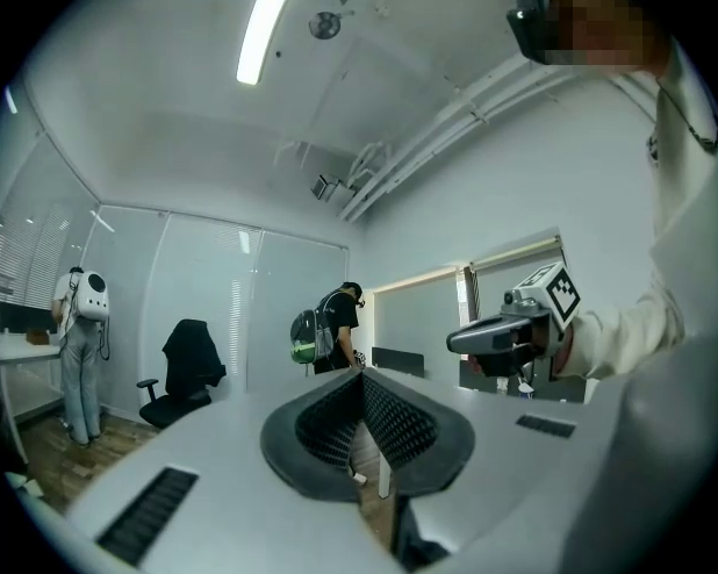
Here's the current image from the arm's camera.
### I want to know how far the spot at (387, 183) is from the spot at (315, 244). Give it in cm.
120.8 centimetres.

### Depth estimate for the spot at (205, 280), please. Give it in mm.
1541 millimetres.

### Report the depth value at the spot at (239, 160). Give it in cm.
186.0 centimetres.

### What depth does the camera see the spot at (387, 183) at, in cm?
182.0 centimetres.

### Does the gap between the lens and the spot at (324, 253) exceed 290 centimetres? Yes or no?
No.

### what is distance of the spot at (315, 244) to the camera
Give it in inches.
91.1 inches.

